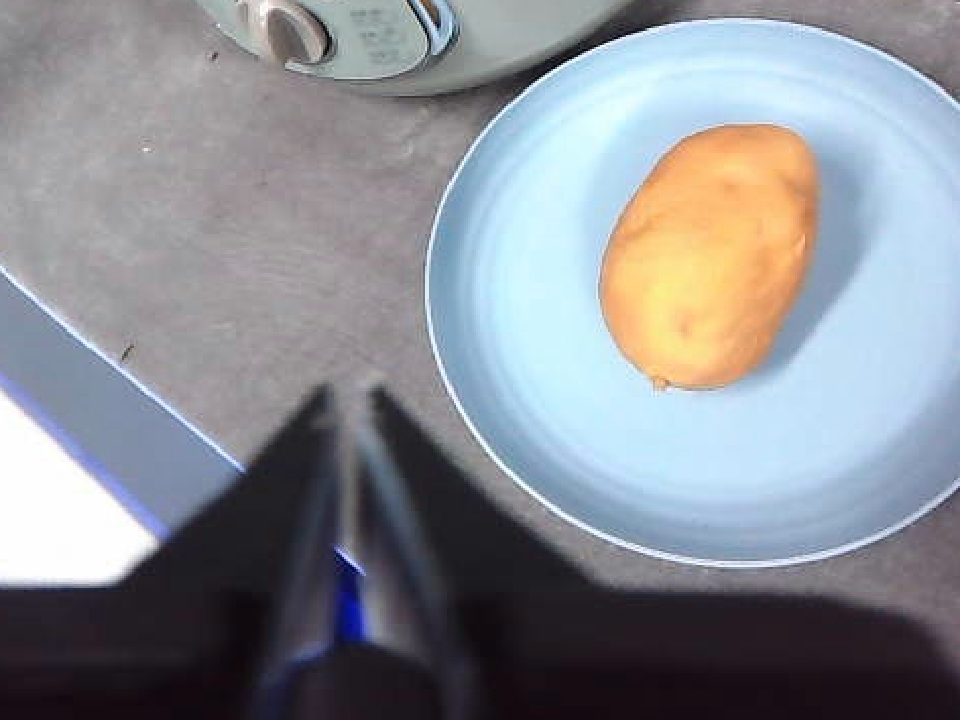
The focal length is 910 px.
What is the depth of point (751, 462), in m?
0.31
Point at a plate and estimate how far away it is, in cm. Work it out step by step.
Pixel: (537, 358)
Edges: (704, 21), (704, 566)
Apparent span = 566 - 21 = 545 px
True span ≈ 20.0 cm
Depth = focal length · true span / apparent span = 910 · 20.0 / 545 = 33.4 cm
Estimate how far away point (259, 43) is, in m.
0.36
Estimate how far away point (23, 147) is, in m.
0.50
